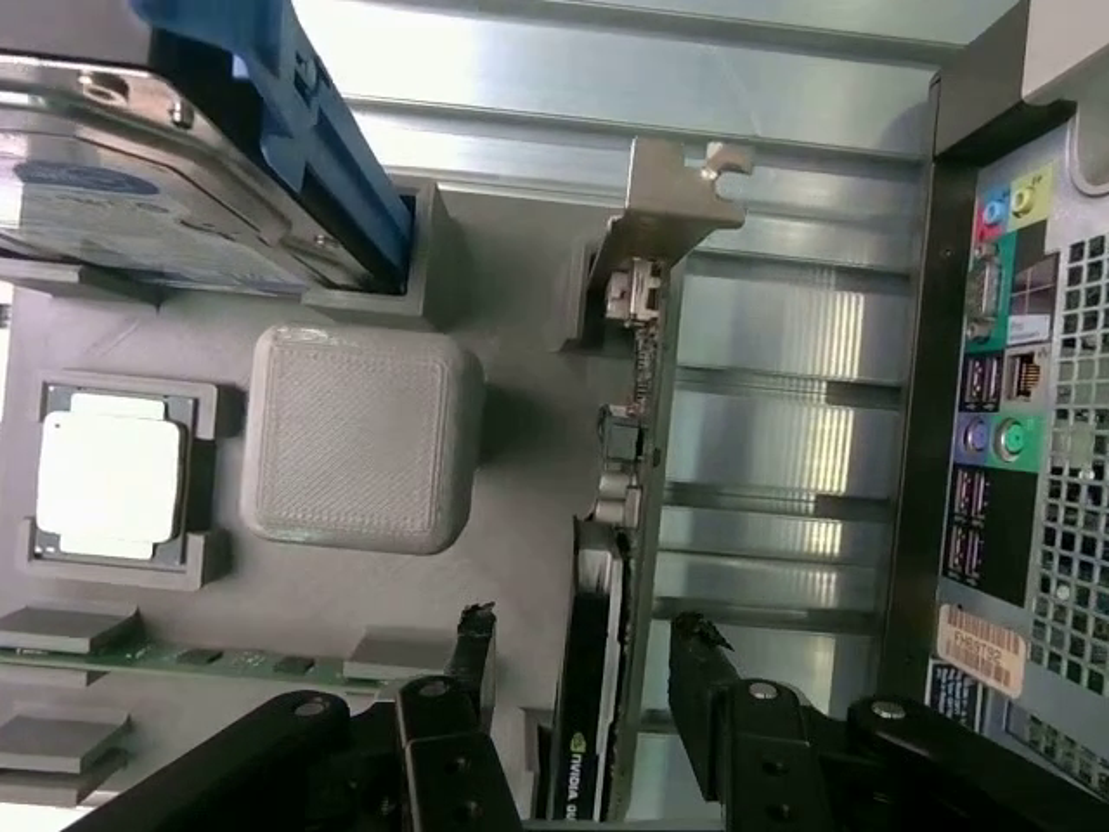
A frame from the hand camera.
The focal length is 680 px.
Prompt: What's the grasp width for the square textured grey block at (361, 435) in cm? Just the number.
Response: 3

Prompt: Depth check: which is nearer the camera, the square textured grey block at (361, 435) or the holder at (569, 299)?
Response: square textured grey block

Prompt: If I'm looking through this camera, how far away is the gpu at (622, 503) in cm? Just the number.
Response: 16

